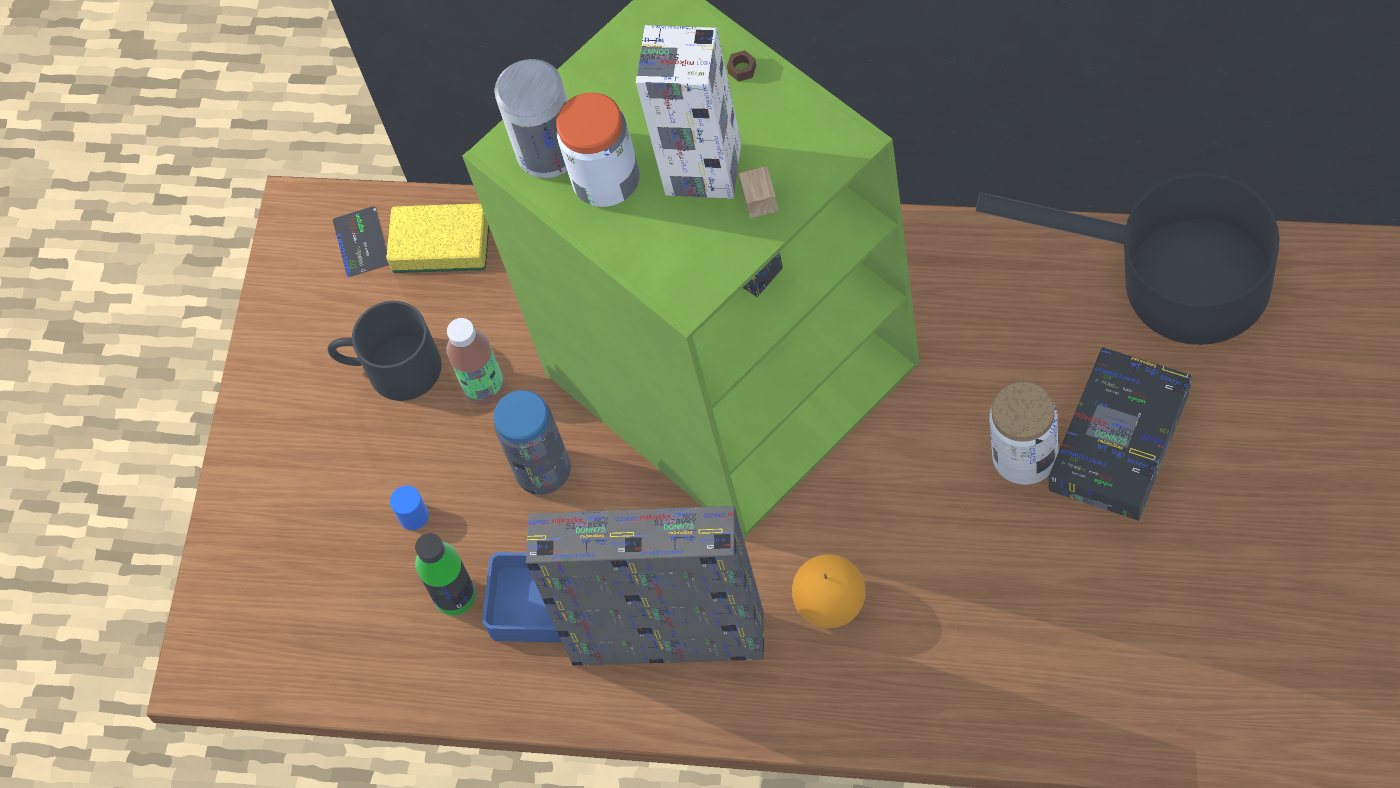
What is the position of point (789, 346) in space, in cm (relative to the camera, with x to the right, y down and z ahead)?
(9.7, -5.1, 303.0)

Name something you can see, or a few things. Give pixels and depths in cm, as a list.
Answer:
- sponge [437,238]: 330.4 cm
- jar [597,149]: 267.4 cm

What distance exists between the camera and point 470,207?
3317 mm

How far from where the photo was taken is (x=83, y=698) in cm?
397.1

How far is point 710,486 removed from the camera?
3044 millimetres

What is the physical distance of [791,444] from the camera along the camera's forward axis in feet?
10.34

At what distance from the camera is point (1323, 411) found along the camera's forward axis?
10.158 ft

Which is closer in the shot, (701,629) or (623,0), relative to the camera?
(701,629)

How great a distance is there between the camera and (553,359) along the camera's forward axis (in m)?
3.16

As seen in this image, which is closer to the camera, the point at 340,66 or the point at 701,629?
the point at 701,629

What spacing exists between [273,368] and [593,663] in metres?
0.55

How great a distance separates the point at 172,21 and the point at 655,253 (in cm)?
198.4

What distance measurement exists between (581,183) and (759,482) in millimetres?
537

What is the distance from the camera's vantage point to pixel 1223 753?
9.625 feet

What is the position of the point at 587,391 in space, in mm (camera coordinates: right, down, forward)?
(-126, -3, 3149)

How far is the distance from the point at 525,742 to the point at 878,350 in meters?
0.60

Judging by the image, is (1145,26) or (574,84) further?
(1145,26)

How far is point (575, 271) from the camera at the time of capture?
2.81 metres
